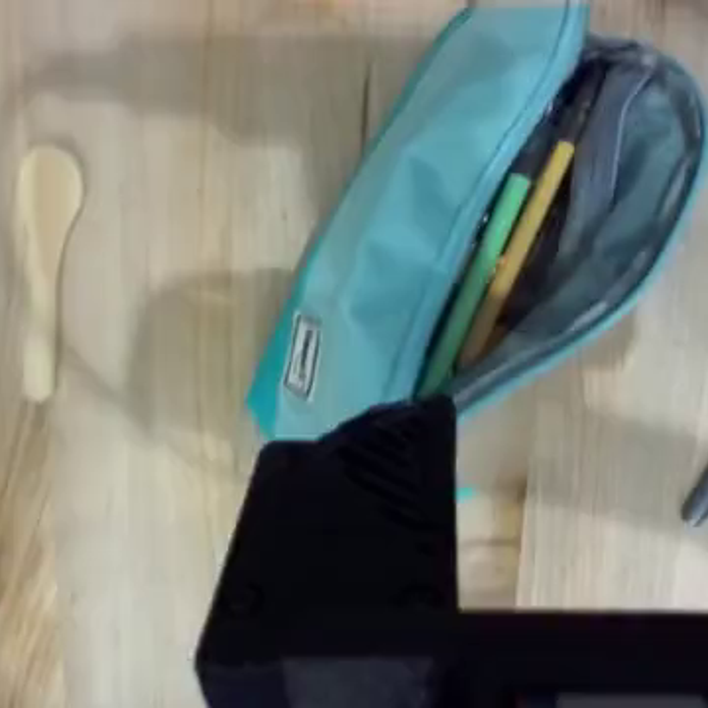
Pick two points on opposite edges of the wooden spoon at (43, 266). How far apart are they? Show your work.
Physical size: about 11.0 cm
Endpoints: (31, 399), (54, 146)
Apparent size = sqrt((54 - 31)^2 + (399 - 146)^2) = 254 px
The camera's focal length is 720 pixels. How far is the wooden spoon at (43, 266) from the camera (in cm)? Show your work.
Distance = focal length * physical size / apparent size = 720 * 11.0 / 254 = 31.2 cm
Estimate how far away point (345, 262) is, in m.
0.272
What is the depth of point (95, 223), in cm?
30.7
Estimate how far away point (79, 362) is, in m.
0.320
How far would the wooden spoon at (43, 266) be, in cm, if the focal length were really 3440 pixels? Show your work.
Distance = focal length * physical size / apparent size = 3440 * 11.0 / 254 = 149.0 cm
